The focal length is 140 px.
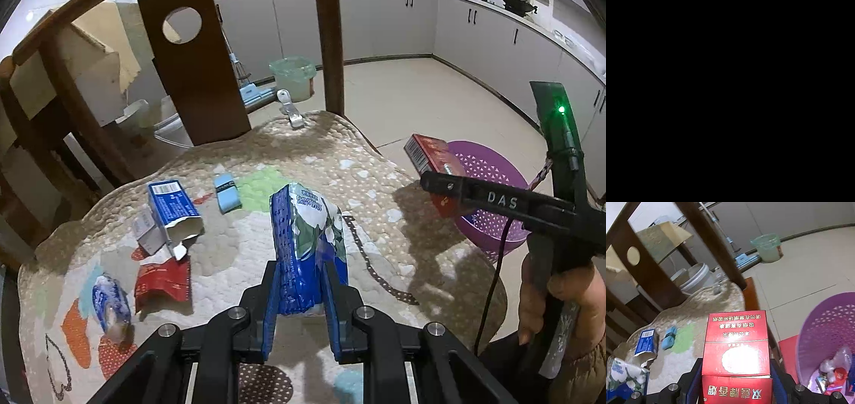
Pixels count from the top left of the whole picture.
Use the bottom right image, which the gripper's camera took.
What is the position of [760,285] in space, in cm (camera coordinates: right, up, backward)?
(23.1, 14.0, -101.5)

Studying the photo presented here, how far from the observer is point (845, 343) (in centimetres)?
21.9

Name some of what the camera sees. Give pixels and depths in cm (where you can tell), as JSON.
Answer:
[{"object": "red cigarette box", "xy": [736, 350], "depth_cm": 10.2}, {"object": "white bucket", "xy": [694, 278], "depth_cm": 86.7}, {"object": "purple perforated basket", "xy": [854, 328]}, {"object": "pale tiled floor", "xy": [814, 267], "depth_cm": 87.1}]

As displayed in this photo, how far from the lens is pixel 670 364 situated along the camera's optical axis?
23.9 cm

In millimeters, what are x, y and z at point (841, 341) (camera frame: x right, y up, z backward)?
(258, -77, -225)

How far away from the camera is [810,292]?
0.736 meters

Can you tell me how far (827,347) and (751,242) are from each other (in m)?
1.126

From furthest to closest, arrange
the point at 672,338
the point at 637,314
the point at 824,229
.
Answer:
the point at 824,229 → the point at 637,314 → the point at 672,338

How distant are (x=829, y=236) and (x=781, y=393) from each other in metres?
1.708

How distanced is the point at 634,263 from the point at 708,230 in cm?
21.4

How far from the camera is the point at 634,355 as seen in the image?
0.809ft

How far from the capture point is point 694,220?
206 mm

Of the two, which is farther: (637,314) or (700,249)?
(700,249)

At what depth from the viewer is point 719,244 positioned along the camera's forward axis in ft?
0.793

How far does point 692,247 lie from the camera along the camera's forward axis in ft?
4.621

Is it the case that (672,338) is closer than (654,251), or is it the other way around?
(672,338)

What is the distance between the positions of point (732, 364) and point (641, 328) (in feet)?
1.416

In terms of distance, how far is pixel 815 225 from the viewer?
1216 mm
